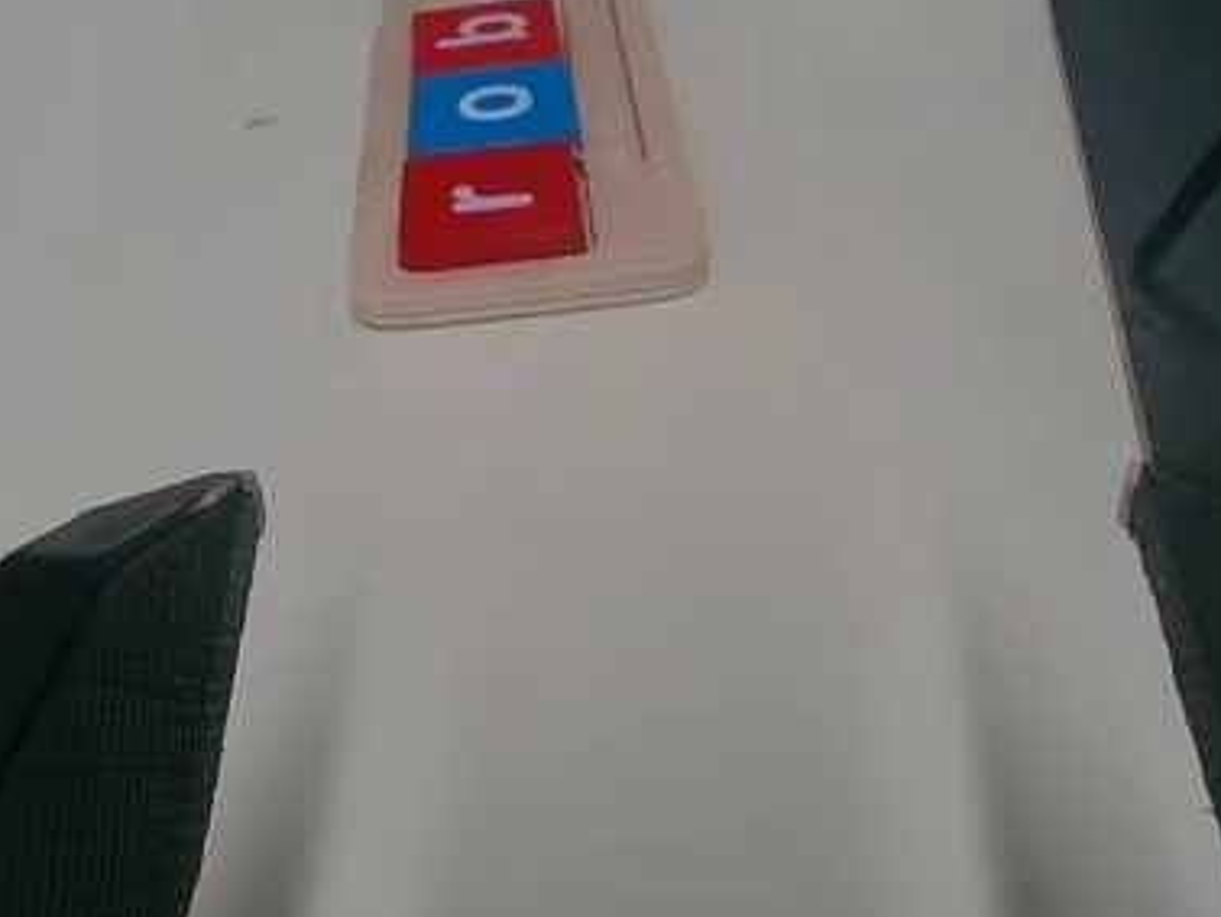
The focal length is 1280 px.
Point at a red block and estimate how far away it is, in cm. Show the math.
Location: (477, 208)
Opposite edges: (398, 217), (581, 197)
Size in pixels = sqrt((581 - 398)^2 + (217 - 197)^2) = 184 px
Actual size: about 3.3 cm
Distance = focal length * actual size / size in pixels = 1280 * 3.3 / 184 = 23.0 cm
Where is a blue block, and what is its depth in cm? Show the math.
Location: (513, 105)
Opposite edges: (413, 113), (575, 102)
Size in pixels = sqrt((575 - 413)^2 + (113 - 102)^2) = 162 px
Actual size: about 3.2 cm
Distance = focal length * actual size / size in pixels = 1280 * 3.2 / 162 = 25.3 cm
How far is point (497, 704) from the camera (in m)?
0.161
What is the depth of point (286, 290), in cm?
22.7
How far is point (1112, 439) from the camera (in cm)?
18.7
